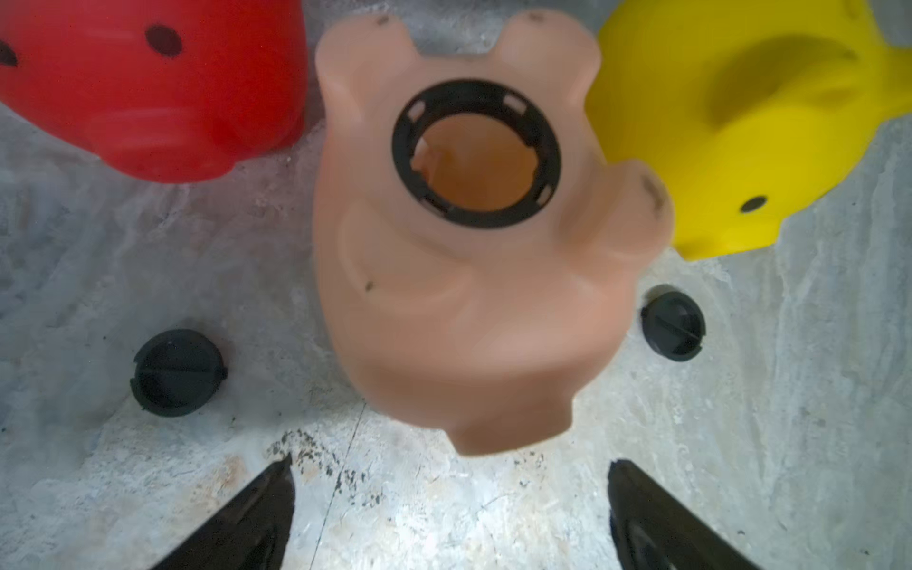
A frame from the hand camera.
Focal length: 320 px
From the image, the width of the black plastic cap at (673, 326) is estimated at 3.7 cm.
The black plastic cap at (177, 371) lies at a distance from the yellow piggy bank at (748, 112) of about 23.8 cm.
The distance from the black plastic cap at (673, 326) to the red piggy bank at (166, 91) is 24.6 cm.
